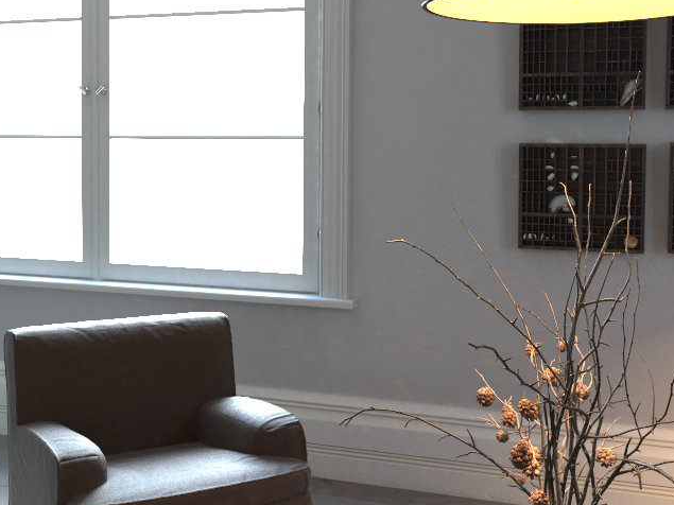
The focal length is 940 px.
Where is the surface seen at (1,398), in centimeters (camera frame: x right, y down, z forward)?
(-164, 71, 461)

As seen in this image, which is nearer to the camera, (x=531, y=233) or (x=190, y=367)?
(x=190, y=367)

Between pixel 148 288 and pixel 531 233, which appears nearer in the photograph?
pixel 531 233

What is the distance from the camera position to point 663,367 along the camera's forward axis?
367 centimetres

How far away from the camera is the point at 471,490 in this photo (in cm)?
391

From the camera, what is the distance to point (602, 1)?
1.75 metres

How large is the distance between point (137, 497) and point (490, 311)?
173 cm

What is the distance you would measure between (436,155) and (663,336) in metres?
1.12

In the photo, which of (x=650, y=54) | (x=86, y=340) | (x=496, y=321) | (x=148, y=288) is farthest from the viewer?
(x=148, y=288)

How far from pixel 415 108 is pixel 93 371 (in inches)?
65.0

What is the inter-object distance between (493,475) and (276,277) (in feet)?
4.02

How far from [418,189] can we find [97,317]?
167 cm

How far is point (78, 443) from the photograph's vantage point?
2779 mm

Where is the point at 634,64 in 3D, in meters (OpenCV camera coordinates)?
(1.13, -0.71, 3.56)

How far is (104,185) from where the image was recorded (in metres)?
4.40

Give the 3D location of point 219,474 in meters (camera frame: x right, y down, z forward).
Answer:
(-0.35, 0.65, 2.82)

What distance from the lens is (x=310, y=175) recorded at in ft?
13.4

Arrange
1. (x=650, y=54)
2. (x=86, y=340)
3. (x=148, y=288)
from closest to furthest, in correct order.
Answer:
(x=86, y=340)
(x=650, y=54)
(x=148, y=288)

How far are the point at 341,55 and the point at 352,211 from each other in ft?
2.16

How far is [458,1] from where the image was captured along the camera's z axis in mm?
1697

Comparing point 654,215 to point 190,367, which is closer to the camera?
point 190,367

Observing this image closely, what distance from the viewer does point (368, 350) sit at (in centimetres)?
404

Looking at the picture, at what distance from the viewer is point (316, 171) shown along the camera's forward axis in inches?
160
